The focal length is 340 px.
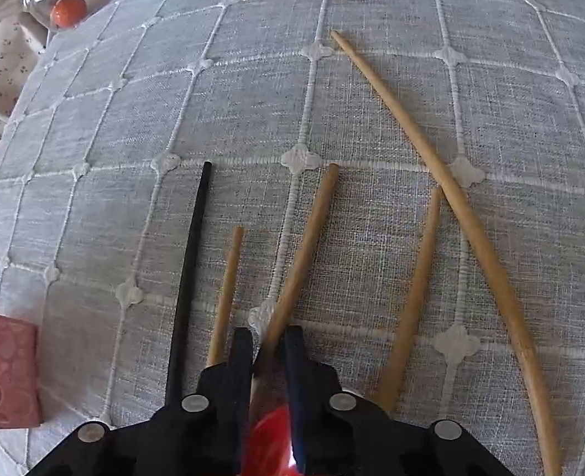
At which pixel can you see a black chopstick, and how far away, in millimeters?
(187, 270), 143 millimeters

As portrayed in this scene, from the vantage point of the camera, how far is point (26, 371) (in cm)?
14.4

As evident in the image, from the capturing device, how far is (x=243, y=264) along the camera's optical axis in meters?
0.139

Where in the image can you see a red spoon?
(269, 459)

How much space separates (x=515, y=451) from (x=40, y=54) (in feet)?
2.149

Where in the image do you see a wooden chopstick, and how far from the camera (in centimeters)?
[305, 244], 13.4 centimeters

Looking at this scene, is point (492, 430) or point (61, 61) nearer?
point (492, 430)

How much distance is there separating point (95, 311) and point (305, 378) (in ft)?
0.410

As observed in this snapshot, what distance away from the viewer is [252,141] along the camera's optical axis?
15.7 cm

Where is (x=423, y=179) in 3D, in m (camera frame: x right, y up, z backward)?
(0.054, 0.024, -0.131)

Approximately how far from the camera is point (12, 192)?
207mm

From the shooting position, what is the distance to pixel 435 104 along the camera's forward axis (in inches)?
5.50

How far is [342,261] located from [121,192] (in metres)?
0.125

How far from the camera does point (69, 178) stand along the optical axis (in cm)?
18.7

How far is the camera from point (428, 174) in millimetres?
132

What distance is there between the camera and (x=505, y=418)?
0.094 metres

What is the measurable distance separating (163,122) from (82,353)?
0.446 feet

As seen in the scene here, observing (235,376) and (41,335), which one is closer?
(235,376)

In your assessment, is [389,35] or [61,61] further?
[61,61]

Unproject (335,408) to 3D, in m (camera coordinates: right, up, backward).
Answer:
(0.010, -0.038, -0.070)
